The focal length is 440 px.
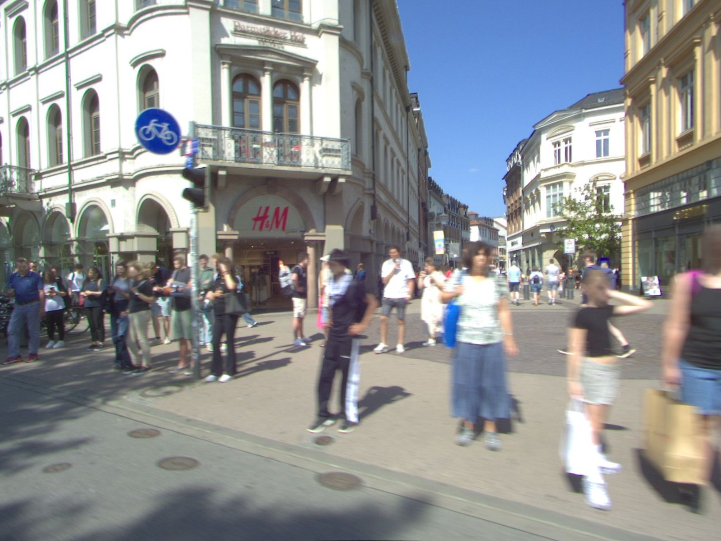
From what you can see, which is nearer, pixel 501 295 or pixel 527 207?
pixel 501 295

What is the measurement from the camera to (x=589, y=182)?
35.5 meters

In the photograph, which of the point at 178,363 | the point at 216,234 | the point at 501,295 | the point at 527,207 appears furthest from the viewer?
the point at 527,207

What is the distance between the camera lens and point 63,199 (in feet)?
55.1

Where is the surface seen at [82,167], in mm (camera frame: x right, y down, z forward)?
(-9958, -3540, 16074)

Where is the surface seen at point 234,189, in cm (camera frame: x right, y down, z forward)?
(-391, -243, 1389)

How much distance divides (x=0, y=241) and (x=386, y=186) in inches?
721

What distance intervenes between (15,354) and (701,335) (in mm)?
10123

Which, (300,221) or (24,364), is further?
(300,221)

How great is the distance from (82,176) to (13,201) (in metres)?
3.11

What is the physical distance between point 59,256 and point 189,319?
48.5 ft

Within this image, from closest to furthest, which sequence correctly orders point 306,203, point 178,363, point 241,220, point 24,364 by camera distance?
1. point 178,363
2. point 24,364
3. point 306,203
4. point 241,220

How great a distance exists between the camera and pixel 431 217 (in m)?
54.0

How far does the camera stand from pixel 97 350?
888 cm

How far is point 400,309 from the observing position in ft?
25.1

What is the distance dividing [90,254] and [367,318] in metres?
15.8

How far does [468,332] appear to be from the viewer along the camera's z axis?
3.73 metres

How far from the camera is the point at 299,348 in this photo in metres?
8.48

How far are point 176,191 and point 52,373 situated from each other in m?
7.69

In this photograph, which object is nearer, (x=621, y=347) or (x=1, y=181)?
(x=621, y=347)

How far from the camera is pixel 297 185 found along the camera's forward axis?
14585mm

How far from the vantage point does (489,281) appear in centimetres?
379

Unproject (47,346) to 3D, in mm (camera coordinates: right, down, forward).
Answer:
(-6524, 1519, 9282)
